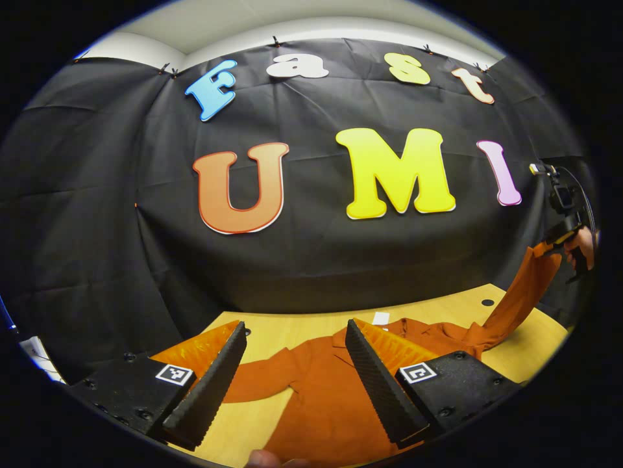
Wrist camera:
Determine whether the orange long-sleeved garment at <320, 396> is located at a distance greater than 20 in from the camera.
No.

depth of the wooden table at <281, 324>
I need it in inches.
23.9 in.

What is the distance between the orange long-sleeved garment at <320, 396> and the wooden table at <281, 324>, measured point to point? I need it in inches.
13.7 in.

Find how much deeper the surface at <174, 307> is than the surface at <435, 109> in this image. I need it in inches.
5.0 in.

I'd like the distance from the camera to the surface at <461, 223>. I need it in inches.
20.9 in.

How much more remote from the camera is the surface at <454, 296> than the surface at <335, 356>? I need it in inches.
7.5 in.

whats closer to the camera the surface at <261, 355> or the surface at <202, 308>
The surface at <261, 355>.

